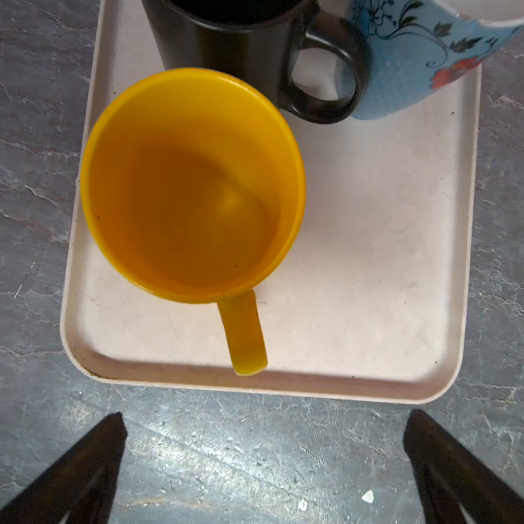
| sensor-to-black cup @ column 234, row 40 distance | 119 millimetres |
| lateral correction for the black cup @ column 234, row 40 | Left 10 millimetres |
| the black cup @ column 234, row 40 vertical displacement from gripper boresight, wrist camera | Up 108 millimetres |
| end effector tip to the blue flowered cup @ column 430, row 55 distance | 163 millimetres |
